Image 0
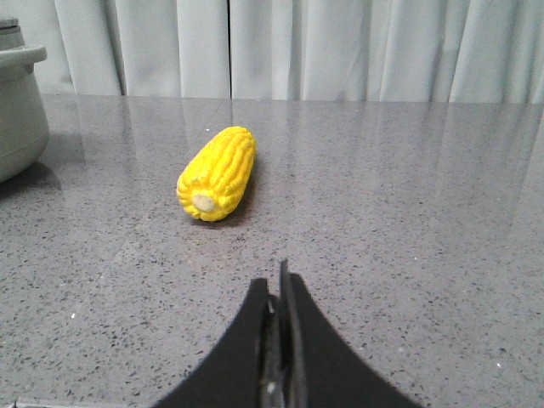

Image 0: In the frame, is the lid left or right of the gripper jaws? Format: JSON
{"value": "left"}
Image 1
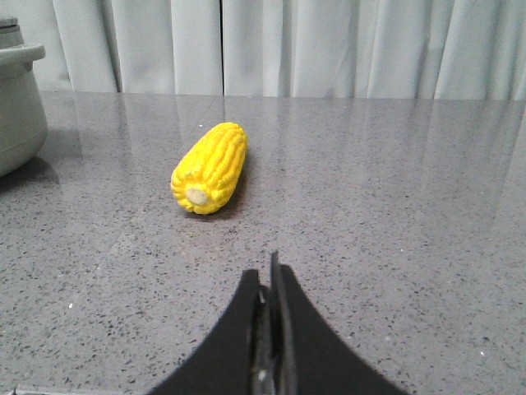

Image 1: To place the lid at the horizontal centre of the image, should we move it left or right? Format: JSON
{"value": "right"}
